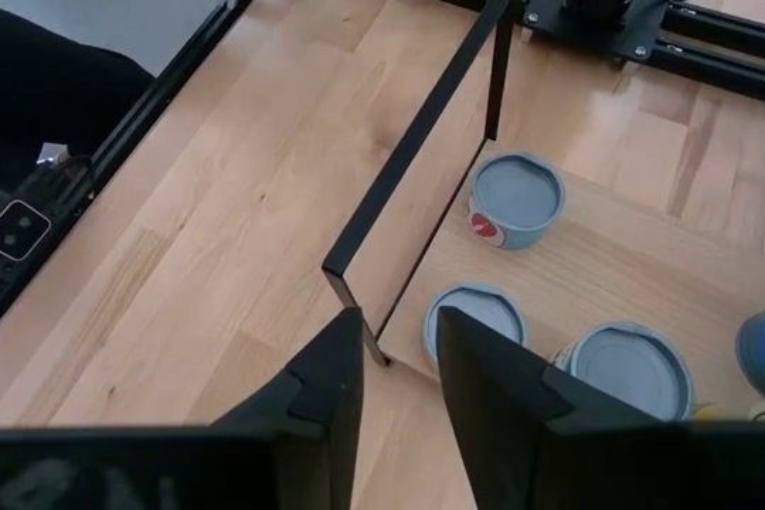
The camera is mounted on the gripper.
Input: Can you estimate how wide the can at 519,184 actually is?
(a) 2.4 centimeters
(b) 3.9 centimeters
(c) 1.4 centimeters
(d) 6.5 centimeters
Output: d
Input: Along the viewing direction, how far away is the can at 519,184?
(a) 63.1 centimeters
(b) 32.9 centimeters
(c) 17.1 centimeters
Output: b
